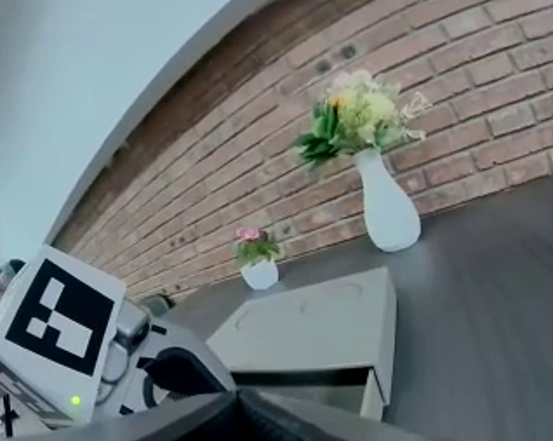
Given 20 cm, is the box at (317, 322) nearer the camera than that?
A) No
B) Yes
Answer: A
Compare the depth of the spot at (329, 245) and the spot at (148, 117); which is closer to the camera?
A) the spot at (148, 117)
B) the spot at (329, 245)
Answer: B
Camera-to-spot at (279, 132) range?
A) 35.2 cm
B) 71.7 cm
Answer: B
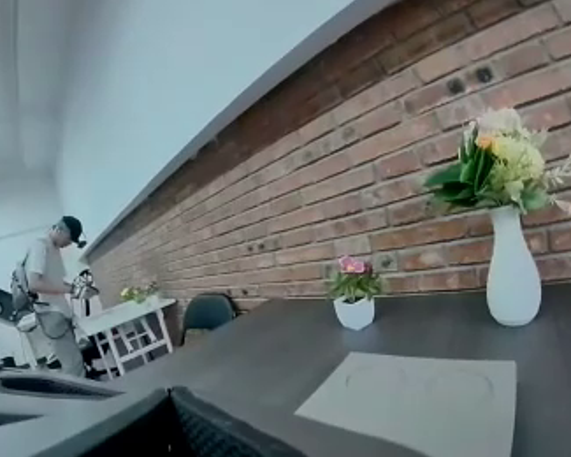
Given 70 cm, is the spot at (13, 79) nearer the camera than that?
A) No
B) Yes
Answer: A
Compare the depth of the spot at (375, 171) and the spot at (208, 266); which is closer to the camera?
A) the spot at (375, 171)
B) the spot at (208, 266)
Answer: A
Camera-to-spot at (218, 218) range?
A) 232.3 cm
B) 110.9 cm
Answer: B
